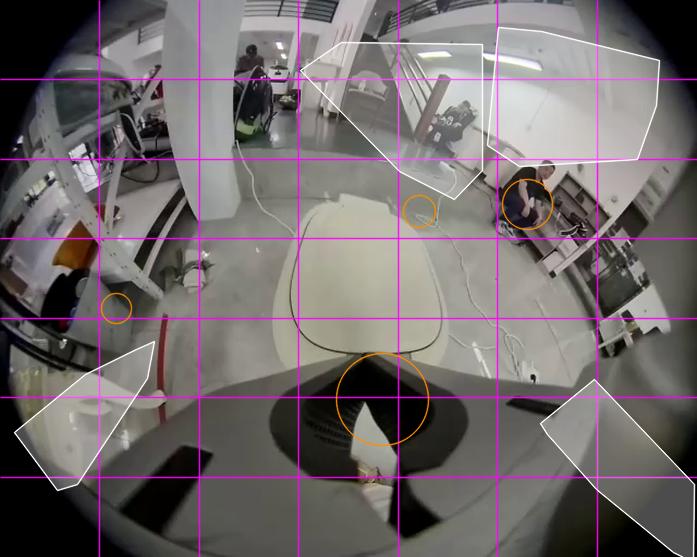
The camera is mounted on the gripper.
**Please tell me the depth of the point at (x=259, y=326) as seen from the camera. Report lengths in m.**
0.454 m

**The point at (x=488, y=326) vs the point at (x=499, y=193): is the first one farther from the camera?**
no

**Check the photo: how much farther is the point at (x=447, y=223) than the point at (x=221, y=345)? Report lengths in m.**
0.808 m

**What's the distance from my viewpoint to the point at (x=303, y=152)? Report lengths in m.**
0.670 m

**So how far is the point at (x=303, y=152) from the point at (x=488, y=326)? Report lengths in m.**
1.279 m

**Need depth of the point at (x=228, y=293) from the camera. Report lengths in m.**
0.478 m

